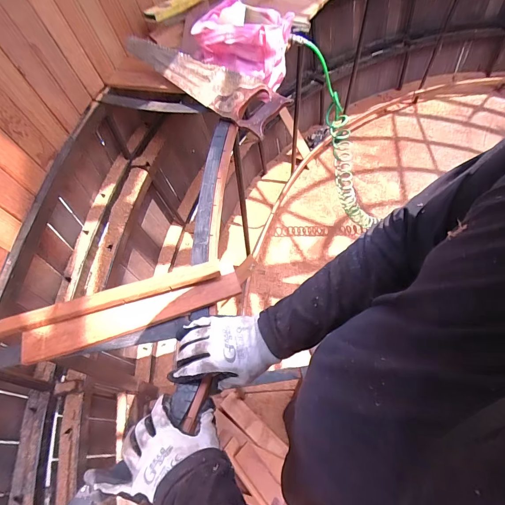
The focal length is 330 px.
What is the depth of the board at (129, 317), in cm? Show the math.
Opposite edges: (21, 350), (240, 287)
Real span ≈ 35.0 cm
Span in pixels = √((240 − 21)² + (350 − 287)²) = 228 px
Distance = focal length × real span ÷ span in pixels = 330 × 35.0 ÷ 228 = 50.7 cm
